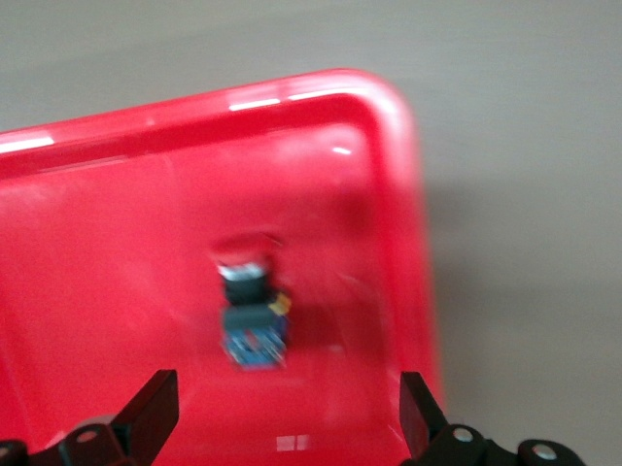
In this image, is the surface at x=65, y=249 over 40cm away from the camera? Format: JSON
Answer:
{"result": false}
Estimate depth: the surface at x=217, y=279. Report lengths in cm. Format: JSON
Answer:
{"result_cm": 24.9}
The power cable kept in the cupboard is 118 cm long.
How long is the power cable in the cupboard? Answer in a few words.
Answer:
118 cm
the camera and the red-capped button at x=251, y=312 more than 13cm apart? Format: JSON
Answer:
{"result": true}
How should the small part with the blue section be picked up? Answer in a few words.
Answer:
Gently, by the sides of its body.
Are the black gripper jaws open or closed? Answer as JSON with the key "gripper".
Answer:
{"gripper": "open"}
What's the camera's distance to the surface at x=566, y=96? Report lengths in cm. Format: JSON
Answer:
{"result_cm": 20.8}
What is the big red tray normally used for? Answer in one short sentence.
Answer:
It is used to hold or carry small items.
